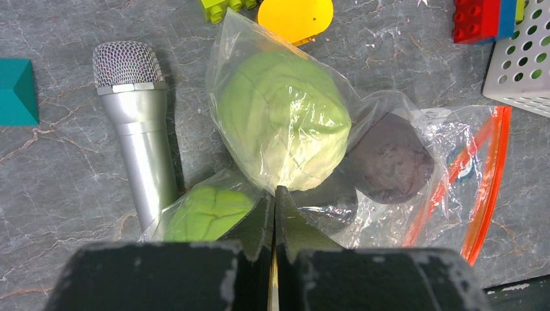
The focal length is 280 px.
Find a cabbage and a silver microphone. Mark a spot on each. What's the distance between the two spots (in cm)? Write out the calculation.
Cabbage: pixel (281, 116), depth ≈ 13.7 cm
Silver microphone: pixel (130, 84), depth ≈ 18.3 cm
Offset in the image plane ≈ 10.3 cm
Depth offset = 18.3 − 13.7 = 4.6 cm
Total distance = √(offset in the image plane² + depth offset²) = √(10.3² + 4.6²) = 11.3 cm
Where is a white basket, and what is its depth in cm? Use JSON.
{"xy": [516, 87], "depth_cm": 26.6}
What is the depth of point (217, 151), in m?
0.249
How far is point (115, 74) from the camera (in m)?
0.181
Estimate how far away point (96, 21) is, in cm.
21.5
